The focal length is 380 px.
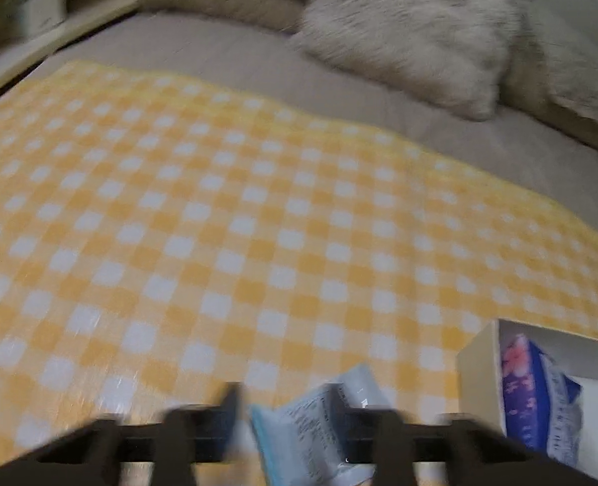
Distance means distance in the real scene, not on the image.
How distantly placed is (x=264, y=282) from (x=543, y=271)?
290 millimetres

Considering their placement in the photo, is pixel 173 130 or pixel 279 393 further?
pixel 173 130

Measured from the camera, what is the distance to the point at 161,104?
1.286 feet

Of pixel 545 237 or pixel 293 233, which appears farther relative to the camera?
pixel 545 237

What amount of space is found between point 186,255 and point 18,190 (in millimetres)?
177

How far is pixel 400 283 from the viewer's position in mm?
288

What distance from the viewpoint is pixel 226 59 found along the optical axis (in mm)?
525

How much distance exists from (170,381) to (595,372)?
34.3 centimetres

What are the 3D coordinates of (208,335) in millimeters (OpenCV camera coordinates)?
(-57, 57, 224)

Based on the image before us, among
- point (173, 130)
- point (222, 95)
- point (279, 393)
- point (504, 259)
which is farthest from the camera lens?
point (222, 95)

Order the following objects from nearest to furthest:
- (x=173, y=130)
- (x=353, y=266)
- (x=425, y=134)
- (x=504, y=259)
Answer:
(x=353, y=266)
(x=504, y=259)
(x=173, y=130)
(x=425, y=134)

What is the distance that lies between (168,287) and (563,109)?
0.869 metres

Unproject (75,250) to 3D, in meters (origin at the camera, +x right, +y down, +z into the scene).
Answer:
(-0.162, 0.000, 0.240)

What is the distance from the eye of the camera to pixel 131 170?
1.019 ft

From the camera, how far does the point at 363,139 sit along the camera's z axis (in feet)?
1.365

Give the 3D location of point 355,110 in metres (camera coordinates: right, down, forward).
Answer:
(0.076, -0.179, 0.480)

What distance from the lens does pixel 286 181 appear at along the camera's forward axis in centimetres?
34.5

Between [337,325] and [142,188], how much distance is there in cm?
19.7

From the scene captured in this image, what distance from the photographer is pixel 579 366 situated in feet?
0.776

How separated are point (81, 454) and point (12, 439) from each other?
5.43 inches

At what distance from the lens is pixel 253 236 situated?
0.955ft

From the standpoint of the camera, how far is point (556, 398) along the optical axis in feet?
0.552

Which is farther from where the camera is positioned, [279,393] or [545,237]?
[545,237]
